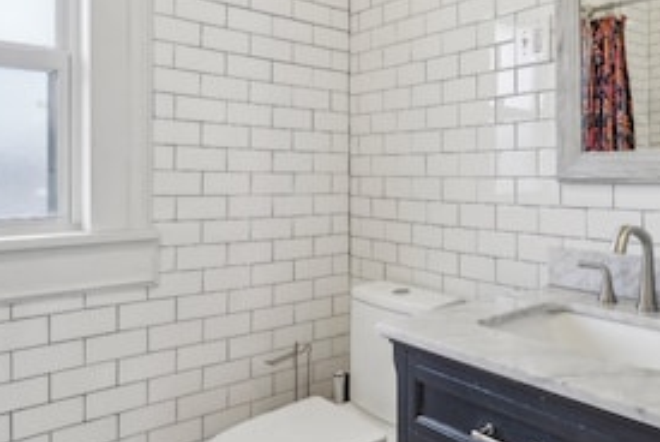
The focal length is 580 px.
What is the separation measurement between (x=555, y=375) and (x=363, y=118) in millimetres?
1647

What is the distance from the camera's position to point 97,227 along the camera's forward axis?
6.72ft

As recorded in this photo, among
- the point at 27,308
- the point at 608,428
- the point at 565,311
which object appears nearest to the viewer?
the point at 608,428

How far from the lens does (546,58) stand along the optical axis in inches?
62.2

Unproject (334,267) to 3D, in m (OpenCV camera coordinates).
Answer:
(0.06, 0.18, 2.48)

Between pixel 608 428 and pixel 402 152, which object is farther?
pixel 402 152

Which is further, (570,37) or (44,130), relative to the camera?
(44,130)

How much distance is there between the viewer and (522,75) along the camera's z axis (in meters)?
1.67

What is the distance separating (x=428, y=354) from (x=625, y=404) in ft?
1.56

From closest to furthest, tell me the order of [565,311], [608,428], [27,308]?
[608,428] < [565,311] < [27,308]

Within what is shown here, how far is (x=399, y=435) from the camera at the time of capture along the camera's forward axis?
129cm

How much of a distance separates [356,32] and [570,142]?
3.92 ft

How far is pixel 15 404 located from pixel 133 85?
0.99 meters

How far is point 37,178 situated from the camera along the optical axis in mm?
2065

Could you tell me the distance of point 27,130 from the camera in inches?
80.5

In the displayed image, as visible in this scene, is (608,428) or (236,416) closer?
(608,428)

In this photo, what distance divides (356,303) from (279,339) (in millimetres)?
407

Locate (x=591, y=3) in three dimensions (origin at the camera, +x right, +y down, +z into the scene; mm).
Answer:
(723, -604, 1435)

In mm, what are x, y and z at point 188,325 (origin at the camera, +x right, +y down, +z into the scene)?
(-430, 343, 2203)

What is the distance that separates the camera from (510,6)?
1684 mm

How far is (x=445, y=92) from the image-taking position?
1959 millimetres

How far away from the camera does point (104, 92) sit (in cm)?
203

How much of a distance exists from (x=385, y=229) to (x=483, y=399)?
4.17 ft
